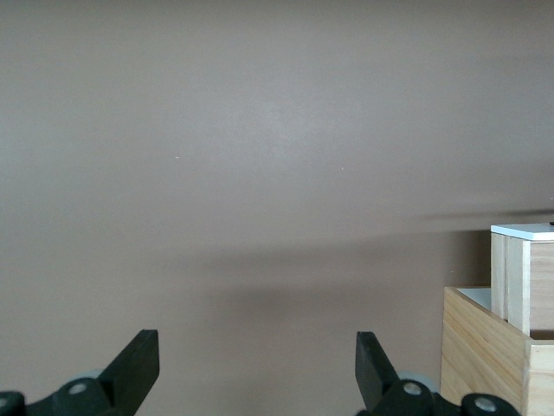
Moving straight along its axis, the tool tip reaches the level of the drawer at (522, 277) after twenty-three centimetres.
With respect to the fingers, the drawer at (522, 277) is located on the right.
